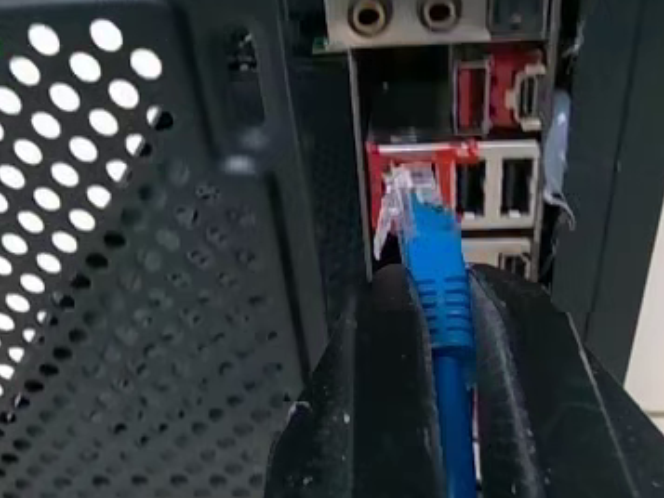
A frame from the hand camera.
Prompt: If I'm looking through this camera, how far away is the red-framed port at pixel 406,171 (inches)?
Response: 5.1 in

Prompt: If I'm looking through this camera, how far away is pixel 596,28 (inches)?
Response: 4.7 in

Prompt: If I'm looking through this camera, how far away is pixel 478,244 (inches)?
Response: 5.9 in

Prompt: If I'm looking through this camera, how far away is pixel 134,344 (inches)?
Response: 6.7 in

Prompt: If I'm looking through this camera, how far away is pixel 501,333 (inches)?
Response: 2.9 in

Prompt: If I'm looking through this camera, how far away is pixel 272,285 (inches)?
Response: 6.1 in

